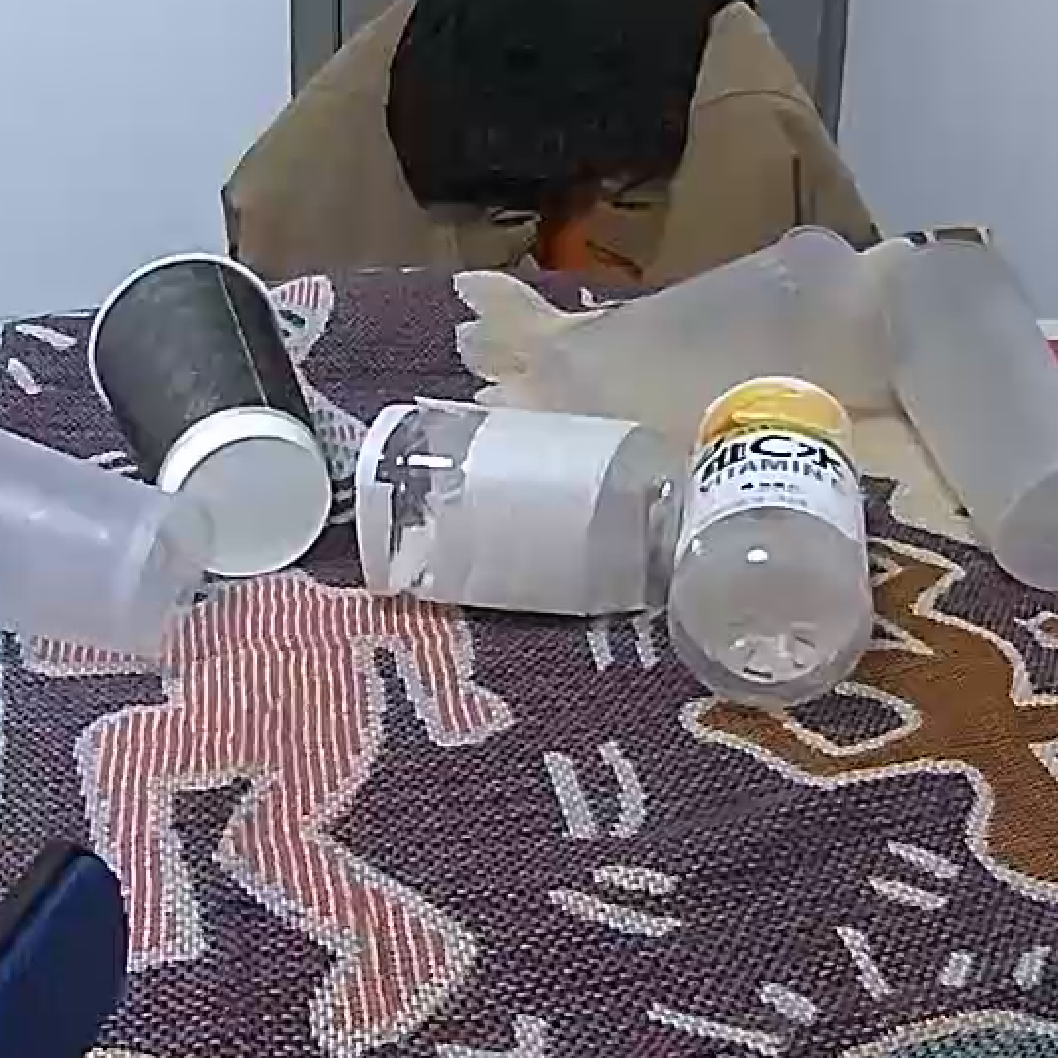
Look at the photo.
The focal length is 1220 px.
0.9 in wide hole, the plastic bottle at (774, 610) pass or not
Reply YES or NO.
NO
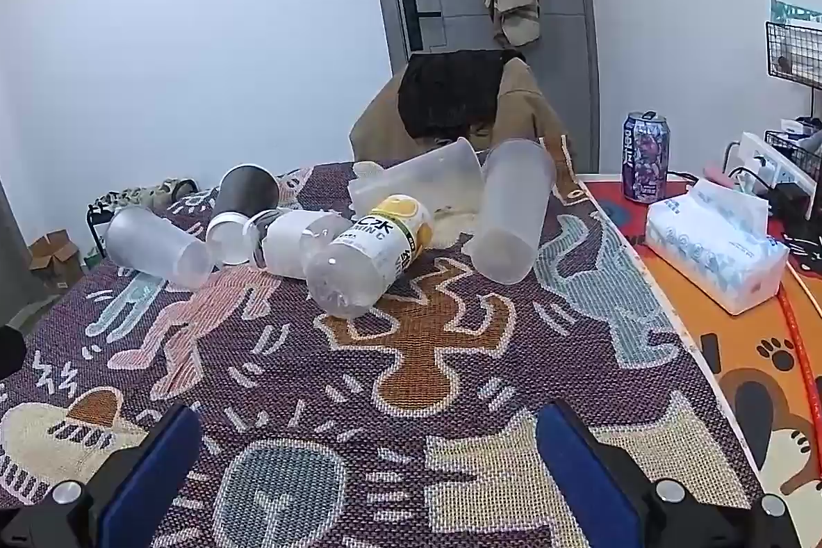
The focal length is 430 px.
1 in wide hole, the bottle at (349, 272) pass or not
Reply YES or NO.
NO
